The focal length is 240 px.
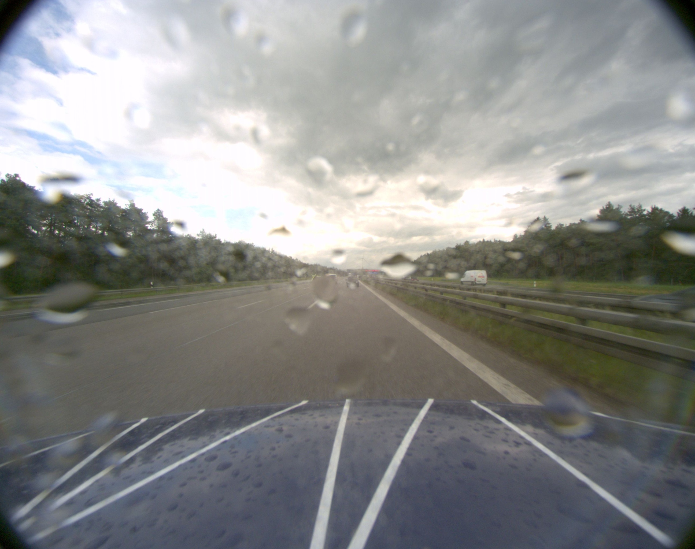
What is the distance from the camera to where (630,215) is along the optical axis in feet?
144

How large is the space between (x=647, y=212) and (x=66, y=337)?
66724mm

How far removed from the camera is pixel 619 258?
43248 millimetres

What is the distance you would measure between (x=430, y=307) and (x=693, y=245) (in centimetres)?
6426

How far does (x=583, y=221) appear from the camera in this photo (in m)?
52.8

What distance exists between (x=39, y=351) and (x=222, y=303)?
32.2 ft

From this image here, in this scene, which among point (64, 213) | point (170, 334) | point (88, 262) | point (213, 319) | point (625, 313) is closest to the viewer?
point (625, 313)

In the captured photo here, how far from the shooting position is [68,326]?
367 inches

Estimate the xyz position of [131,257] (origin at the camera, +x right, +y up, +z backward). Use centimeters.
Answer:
(-3064, 281, -3435)

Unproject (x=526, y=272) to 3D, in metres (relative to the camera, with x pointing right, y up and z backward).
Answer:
(49.13, 1.30, -67.46)

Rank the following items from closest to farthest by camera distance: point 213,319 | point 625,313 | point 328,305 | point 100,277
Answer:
point 625,313 < point 213,319 < point 328,305 < point 100,277

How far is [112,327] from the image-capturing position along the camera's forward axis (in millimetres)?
8837

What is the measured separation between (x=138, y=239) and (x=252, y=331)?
4057cm

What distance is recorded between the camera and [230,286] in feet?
134

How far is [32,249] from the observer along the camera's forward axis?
23.1 metres

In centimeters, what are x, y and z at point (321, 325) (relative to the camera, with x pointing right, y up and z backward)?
(-91, -162, -819)

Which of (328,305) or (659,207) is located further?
(659,207)

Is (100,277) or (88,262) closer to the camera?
(100,277)

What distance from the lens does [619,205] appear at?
145ft

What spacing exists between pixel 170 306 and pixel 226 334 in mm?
10918

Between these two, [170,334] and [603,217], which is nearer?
[170,334]

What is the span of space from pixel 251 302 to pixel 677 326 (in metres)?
16.3

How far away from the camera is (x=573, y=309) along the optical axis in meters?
6.91
